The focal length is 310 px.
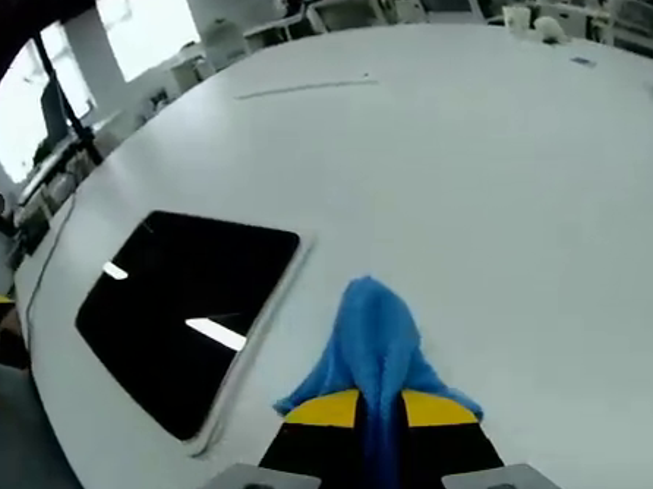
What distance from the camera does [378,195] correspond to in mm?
225

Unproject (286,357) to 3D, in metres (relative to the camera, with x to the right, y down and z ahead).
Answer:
(-0.022, 0.060, 0.157)

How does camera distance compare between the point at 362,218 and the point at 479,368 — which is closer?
the point at 479,368

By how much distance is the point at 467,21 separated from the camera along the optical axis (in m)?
1.249

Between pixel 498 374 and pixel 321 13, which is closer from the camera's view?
pixel 498 374

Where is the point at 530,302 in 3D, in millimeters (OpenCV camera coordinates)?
(106, 30, 135)

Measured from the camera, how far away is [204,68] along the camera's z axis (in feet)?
11.602

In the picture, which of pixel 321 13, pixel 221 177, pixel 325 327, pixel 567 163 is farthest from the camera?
pixel 321 13

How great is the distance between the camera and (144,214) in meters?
0.329

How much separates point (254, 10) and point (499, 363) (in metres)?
6.707

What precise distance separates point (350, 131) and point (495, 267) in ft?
0.705

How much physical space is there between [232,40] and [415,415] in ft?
12.959

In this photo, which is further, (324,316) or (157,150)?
(157,150)

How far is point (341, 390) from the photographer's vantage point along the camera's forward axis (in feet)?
0.364

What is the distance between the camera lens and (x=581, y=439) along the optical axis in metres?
0.081

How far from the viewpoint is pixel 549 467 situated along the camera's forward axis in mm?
80

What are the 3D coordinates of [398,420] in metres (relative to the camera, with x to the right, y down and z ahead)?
(0.023, 0.060, 0.091)

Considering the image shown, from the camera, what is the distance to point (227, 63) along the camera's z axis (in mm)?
2944

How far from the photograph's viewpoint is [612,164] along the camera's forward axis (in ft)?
0.591

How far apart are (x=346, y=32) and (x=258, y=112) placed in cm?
65.9

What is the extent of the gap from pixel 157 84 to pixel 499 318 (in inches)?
215.99

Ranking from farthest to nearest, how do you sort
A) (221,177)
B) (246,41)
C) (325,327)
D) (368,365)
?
(246,41)
(221,177)
(325,327)
(368,365)

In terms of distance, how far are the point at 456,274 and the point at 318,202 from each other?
0.392 ft
